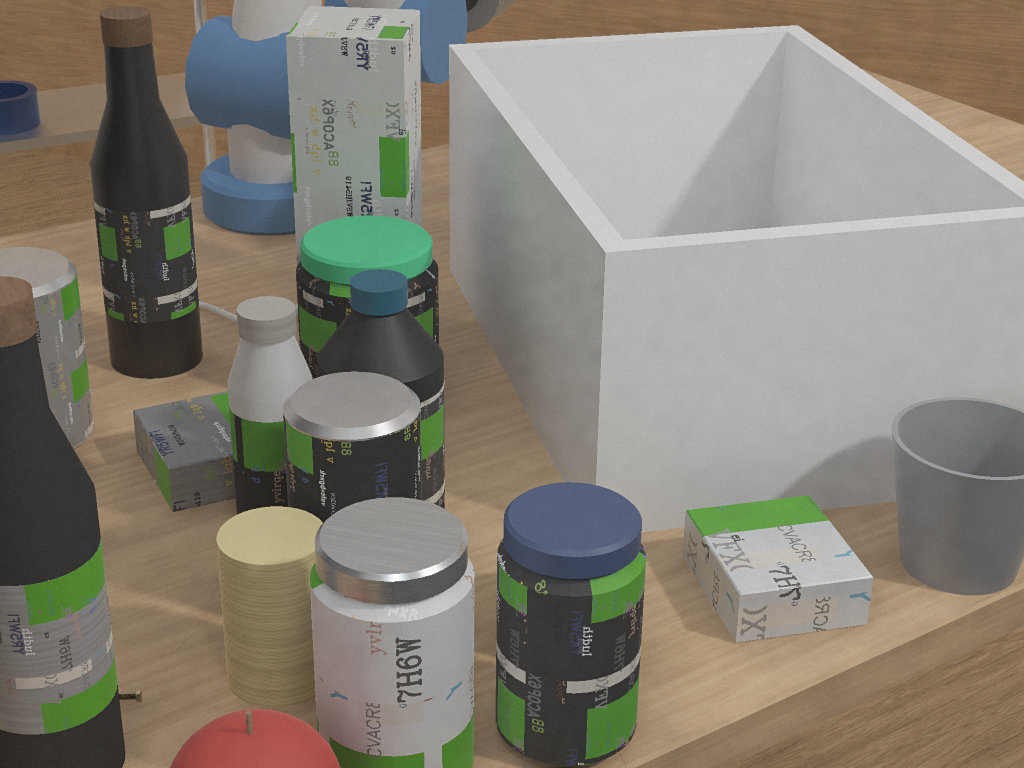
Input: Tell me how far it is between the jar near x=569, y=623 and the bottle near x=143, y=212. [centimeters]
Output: 46.0 centimetres.
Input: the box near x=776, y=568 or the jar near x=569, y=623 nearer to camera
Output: The jar.
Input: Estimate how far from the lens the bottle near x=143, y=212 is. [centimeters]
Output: 104.6 centimetres.
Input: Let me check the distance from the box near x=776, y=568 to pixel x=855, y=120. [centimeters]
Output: 39.5 centimetres.
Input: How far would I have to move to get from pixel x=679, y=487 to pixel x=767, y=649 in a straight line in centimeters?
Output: 12.1 centimetres.
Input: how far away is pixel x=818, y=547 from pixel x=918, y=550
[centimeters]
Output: 5.8 centimetres.
